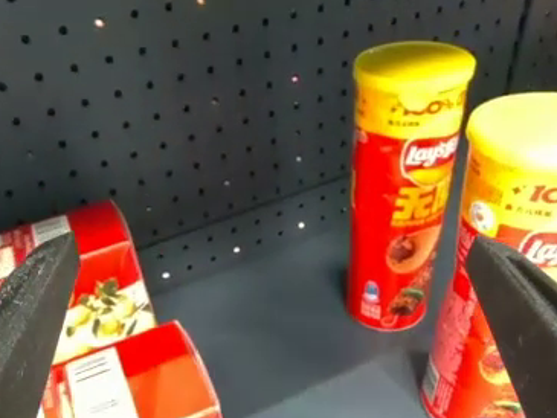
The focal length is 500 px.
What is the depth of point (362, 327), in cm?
41.7
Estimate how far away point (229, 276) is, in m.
0.480
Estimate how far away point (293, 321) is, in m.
0.429
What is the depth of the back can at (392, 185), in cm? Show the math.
Real size ≈ 6.4 cm
Edge pixels: (351, 184), (449, 187)
Size in the image = sqrt((449 - 351)^2 + (187 - 184)^2) = 98 px
Depth = focal length * real size / size in the image = 500 * 6.4 / 98 = 32.7 cm
